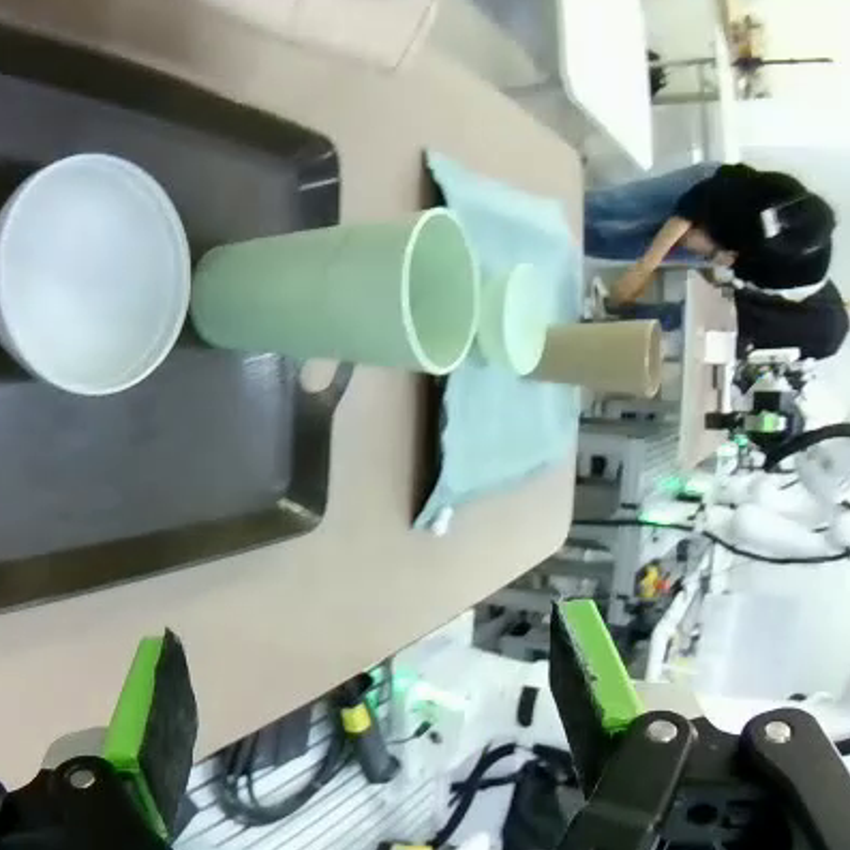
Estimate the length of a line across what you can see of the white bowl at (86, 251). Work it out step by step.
Physical span ~ 12.6 cm
Edges: (85, 155), (85, 395)
Apparent span = 395 - 155 = 240 px
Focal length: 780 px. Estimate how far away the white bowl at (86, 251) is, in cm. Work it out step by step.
Distance = focal length * physical span / apparent span = 780 * 12.6 / 240 = 41.0 cm
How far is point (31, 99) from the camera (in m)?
0.400
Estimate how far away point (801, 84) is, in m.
4.387
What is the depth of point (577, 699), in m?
0.116
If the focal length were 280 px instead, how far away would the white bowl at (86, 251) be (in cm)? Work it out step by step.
Distance = focal length * physical span / apparent span = 280 * 12.6 / 240 = 14.7 cm
